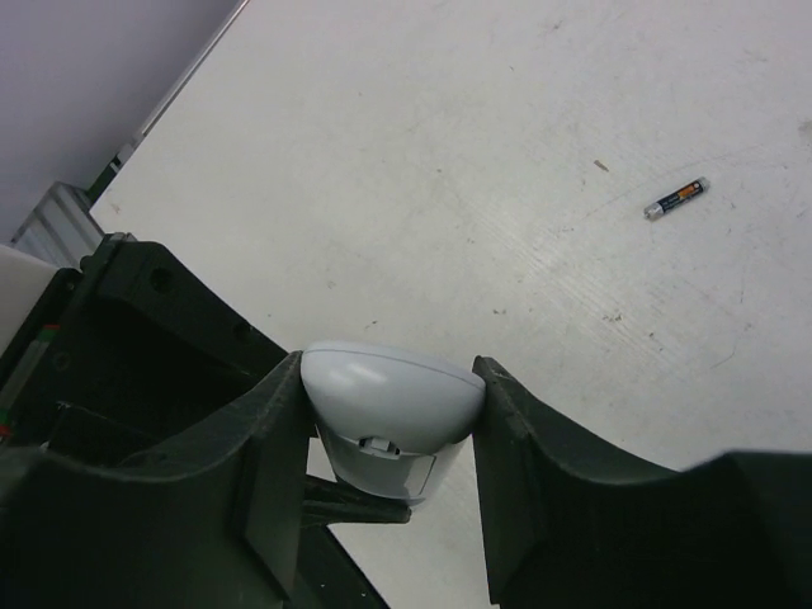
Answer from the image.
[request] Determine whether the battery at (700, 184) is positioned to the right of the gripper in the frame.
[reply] Yes
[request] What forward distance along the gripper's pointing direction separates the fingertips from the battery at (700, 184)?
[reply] 19.2 cm
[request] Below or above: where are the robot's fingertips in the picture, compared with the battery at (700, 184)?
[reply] Below
